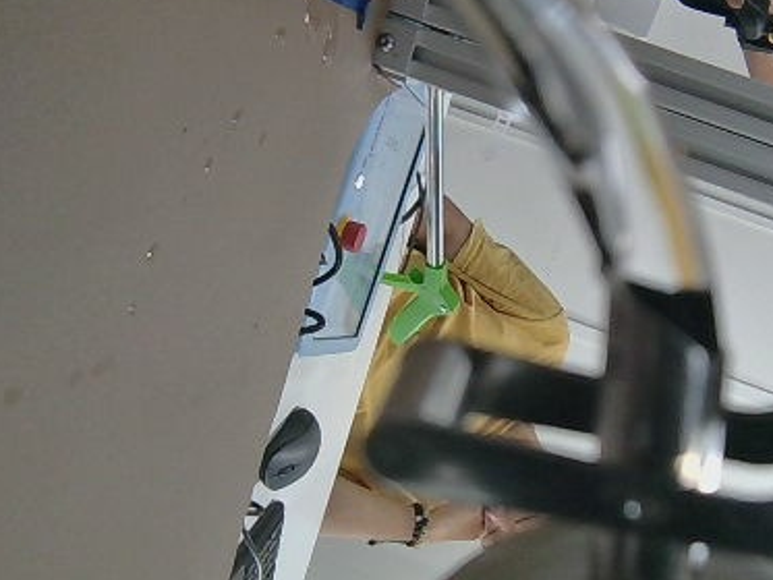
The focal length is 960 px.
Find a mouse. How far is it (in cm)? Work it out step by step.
Position in the image: (295, 444)
Opposite edges: (272, 489), (310, 413)
Span in the image = √((310 - 272)² + (489 - 413)²) = 85 px
Actual span ≈ 9.2 cm
Distance from the camera = focal length · actual span / span in the image = 960 · 9.2 / 85 = 103.9 cm
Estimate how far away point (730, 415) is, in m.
0.156
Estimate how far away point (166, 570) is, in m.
0.549
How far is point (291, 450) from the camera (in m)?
1.029
